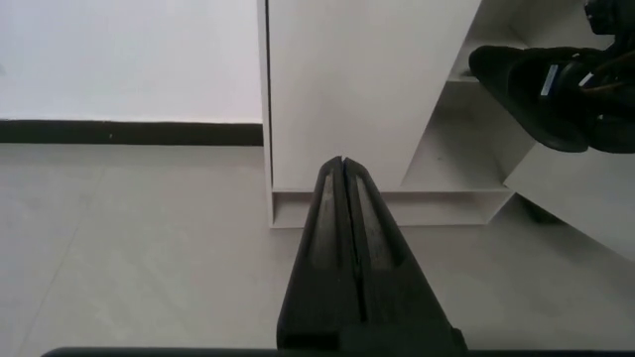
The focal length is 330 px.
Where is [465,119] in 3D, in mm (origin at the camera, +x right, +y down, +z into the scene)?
(285, -115, 620)

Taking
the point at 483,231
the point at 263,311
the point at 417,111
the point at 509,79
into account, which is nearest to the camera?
the point at 509,79

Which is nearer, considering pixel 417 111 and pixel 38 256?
pixel 417 111

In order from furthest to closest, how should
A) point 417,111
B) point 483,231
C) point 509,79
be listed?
point 483,231 → point 417,111 → point 509,79

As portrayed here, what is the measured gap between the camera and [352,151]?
43.7cm

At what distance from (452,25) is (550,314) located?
503 mm

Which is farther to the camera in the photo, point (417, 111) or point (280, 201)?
point (280, 201)

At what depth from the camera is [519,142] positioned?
504 millimetres

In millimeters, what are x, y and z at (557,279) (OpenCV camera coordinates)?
(431, 179, 578)

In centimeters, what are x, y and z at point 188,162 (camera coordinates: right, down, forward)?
(-25.4, -3.5, 64.5)

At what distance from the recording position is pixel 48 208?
56.2 centimetres

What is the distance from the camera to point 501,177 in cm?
54.0

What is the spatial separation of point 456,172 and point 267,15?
0.401m

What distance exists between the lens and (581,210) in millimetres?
460

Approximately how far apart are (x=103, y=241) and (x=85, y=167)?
0.569ft

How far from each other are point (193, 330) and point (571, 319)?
23.76 inches

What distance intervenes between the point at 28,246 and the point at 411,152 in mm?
617

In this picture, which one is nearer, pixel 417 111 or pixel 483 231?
pixel 417 111

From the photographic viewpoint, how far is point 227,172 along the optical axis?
64.0cm

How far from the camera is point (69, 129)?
61.9 centimetres

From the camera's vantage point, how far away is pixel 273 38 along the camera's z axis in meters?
0.311

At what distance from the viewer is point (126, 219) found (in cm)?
56.2

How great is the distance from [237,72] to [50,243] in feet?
1.374
